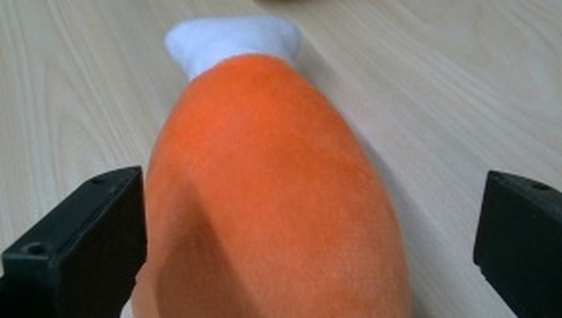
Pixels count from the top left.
- Less than 10cm between the lens and point x=166, y=105? (Y/N)
- N
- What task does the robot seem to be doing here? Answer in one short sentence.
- It seems to be lining up to pick up a soft toy shaped like a drumstick.
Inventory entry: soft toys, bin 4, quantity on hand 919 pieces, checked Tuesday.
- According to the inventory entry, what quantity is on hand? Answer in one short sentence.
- The quantity on hand is 919 pieces.
- From this vantage point, how far off is the orange plush toy at x=276, y=238?
- About 10.3cm from the camera.
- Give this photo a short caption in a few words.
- Plush drumstick between gripper fingers
- Of the two, point x=297, y=252 and point x=179, y=61, which is closest to the camera?
- Point x=297, y=252, by the look of it.
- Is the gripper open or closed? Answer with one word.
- Open
- Tell me: point x=278, y=267 or point x=498, y=91, which is nearer the camera?
- Point x=278, y=267.
